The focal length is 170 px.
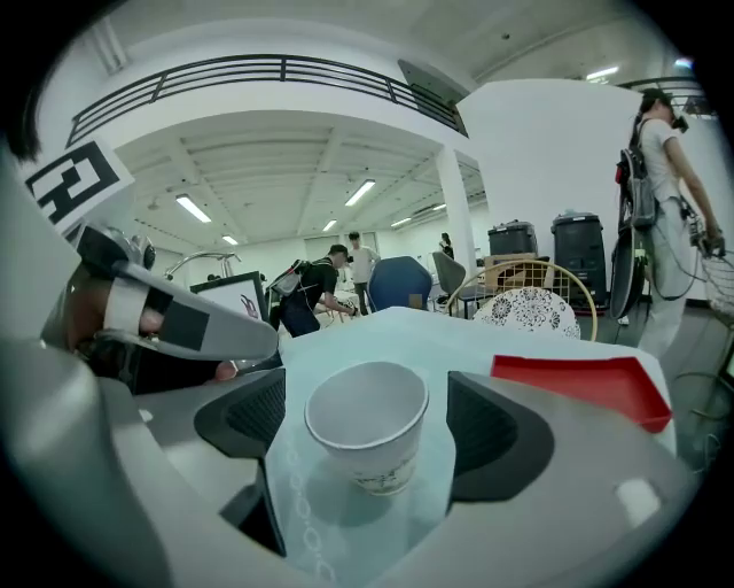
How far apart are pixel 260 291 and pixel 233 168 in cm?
285.9

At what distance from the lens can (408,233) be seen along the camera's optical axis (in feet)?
17.371

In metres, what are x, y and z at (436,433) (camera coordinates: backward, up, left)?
(-0.127, -0.132, -0.065)

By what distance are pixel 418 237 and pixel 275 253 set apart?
457.5 cm

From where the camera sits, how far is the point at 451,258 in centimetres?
126.1

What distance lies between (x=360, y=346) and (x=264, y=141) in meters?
2.635

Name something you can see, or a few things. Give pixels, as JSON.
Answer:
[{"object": "cup", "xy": [371, 424]}, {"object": "tray", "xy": [586, 381]}]

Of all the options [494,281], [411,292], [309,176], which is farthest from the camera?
[309,176]

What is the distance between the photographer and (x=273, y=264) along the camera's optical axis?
5105 mm

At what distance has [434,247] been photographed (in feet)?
16.834

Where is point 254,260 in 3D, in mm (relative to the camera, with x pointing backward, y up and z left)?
(-4870, 957, 3520)

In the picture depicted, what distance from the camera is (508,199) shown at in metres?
1.945

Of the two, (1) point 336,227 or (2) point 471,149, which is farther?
(1) point 336,227

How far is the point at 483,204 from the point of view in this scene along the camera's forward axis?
4160 millimetres

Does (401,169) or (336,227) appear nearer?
(401,169)

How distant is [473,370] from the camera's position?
0.644 feet

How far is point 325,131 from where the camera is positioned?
1.700 meters

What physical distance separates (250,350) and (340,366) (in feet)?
0.698
